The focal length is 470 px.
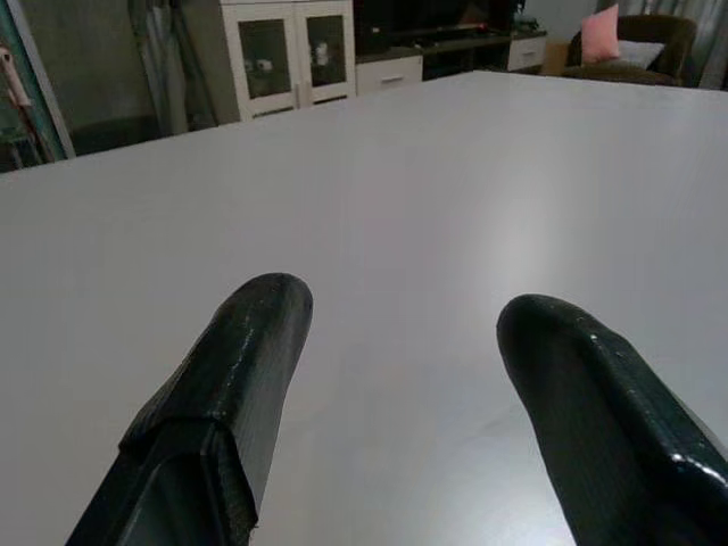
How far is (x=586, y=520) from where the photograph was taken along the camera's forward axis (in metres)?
0.071

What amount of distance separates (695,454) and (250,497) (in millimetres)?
60

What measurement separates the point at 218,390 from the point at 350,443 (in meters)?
0.122

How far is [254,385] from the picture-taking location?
68 millimetres

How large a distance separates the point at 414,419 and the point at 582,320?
4.61 inches

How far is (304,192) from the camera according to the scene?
421mm

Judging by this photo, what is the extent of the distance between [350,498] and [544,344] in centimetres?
10.0

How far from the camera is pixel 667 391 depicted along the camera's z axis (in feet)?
0.214

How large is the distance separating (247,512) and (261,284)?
1.57 inches

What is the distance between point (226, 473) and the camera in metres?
0.062

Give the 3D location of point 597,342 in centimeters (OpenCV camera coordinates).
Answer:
(3.6, 1.1, 7.4)

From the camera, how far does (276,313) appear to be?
84 mm

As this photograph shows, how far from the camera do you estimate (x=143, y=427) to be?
6.3 centimetres

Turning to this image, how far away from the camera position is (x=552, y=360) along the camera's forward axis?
8.3 cm

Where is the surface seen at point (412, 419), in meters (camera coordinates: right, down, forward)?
(0.017, 0.058, 0.185)

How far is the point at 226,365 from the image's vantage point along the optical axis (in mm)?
68

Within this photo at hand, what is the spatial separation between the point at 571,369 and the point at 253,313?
5.4 cm

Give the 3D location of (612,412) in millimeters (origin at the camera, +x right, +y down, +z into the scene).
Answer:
(34, 20, 66)
